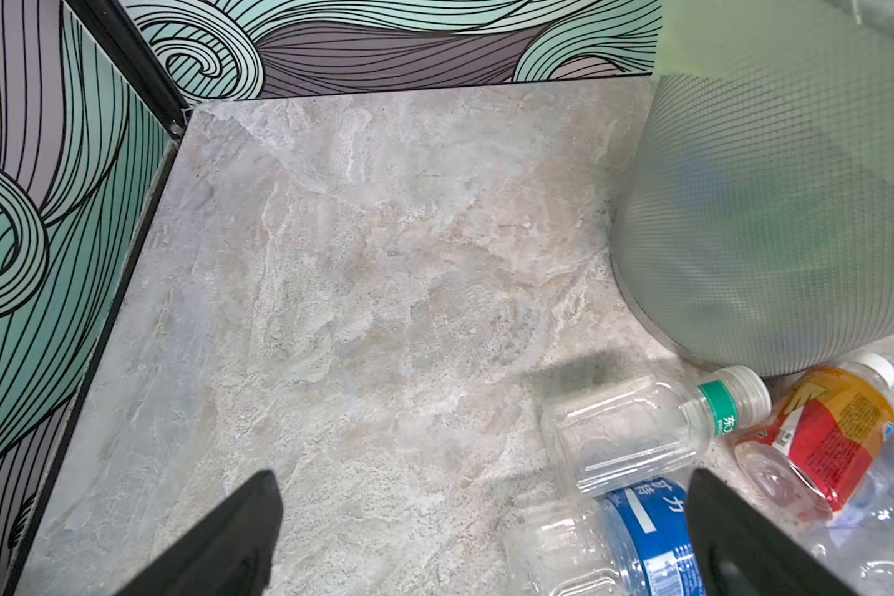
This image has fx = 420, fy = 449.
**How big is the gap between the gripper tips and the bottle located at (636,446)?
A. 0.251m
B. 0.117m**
A.

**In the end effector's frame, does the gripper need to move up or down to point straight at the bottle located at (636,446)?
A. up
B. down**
B.

